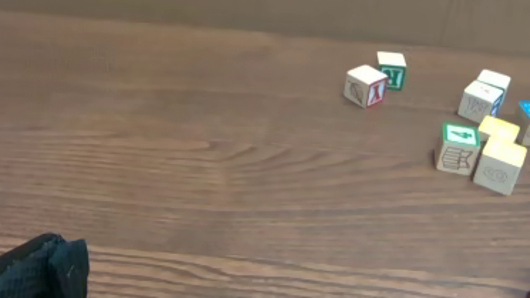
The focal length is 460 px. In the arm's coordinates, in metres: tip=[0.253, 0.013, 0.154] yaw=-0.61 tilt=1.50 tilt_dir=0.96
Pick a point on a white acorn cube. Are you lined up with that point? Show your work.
White acorn cube: at (365, 80)
Where the gripper would land, going straight down: below the image
Gap right in the image ≈ 0.076 m
Gap up in the image ≈ 0.342 m
Image right, in the arm's axes = (cos(yaw), sin(yaw)) = (cos(-0.61), sin(-0.61)) = (0.820, -0.573)
Image up, in the arm's axes = (-sin(yaw), cos(yaw)) = (0.573, 0.820)
Move = gap right · image right + gap up · image up = 0.076 · (0.820, -0.573) + 0.342 · (0.573, 0.820) = (0.258, 0.237) m
Goal = tip + move = (0.253, 0.013) + (0.258, 0.237) = (0.511, 0.250) m
Distance to move = √(0.258² + 0.237²) = 0.350 m
Lined up (within 0.02 m)? 0.350 ≥ 0.02, so no
